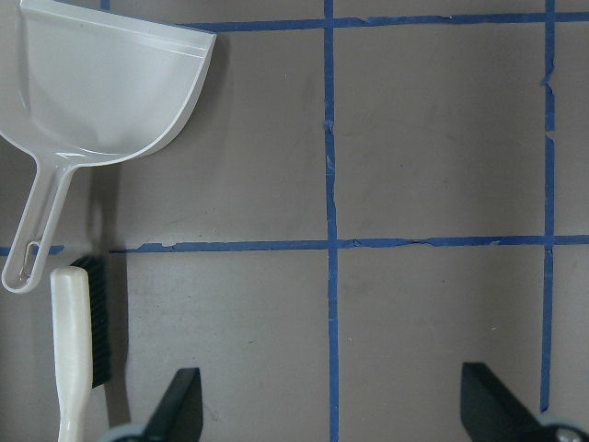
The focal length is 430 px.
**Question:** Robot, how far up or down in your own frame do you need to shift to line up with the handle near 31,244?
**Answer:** 0.9 centimetres up

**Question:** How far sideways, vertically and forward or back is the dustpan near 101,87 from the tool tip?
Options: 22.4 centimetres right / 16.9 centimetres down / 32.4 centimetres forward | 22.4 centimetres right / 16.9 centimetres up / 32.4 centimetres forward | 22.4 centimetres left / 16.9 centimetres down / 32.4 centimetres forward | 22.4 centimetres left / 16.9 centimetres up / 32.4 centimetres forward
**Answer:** 22.4 centimetres left / 16.9 centimetres up / 32.4 centimetres forward

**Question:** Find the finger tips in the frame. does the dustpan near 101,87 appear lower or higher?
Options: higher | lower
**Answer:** higher

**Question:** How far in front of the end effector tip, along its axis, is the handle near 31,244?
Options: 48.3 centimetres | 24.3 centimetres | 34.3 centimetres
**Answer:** 24.3 centimetres

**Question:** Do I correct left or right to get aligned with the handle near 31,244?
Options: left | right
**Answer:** left

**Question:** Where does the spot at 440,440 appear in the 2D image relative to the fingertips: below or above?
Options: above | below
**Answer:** below

